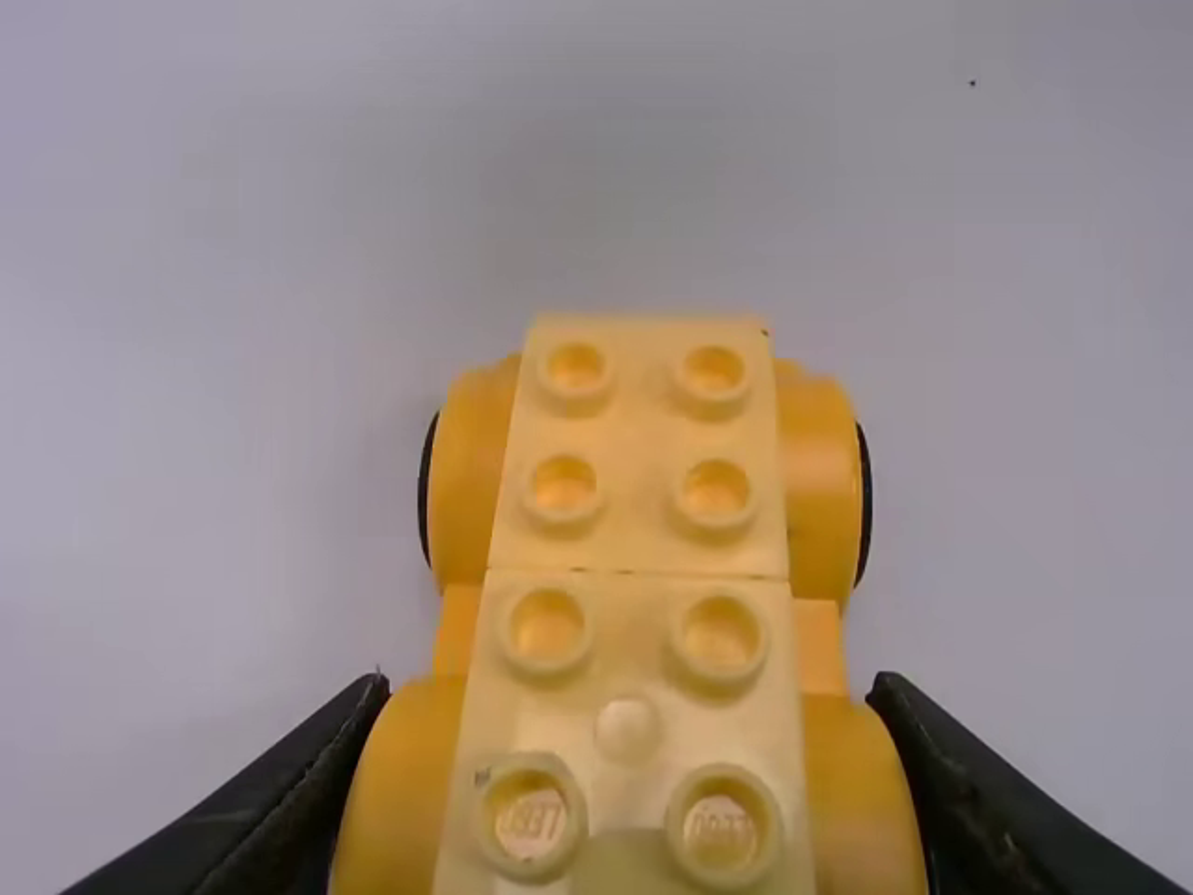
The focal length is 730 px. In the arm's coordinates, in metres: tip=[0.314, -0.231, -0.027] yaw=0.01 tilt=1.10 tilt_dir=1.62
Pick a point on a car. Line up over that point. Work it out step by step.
Car: at (506, 448)
Spot straight below the gripper: (616, 718)
Offset right in the picture ≈ -0.011 m
Offset up in the picture ≈ 0.025 m
Picture right, in the arm's axes = (cos(yaw), sin(yaw)) = (cos(0.01), sin(0.01)) = (1.000, 0.010)
Picture up, in the arm's axes = (-sin(yaw), cos(yaw)) = (-0.010, 1.000)
Move = offset right × picture right + offset up × picture up = -0.011 × (1.000, 0.010) + 0.025 × (-0.010, 1.000) = (-0.011, 0.025) m
Goal = tip + move = (0.314, -0.231) + (-0.011, 0.025) = (0.303, -0.206) m
Length of the move = √((-0.011)² + 0.025²) = 0.027 m
Lined up before the move (within 0.02 m)? 0.027 ≥ 0.02, so no
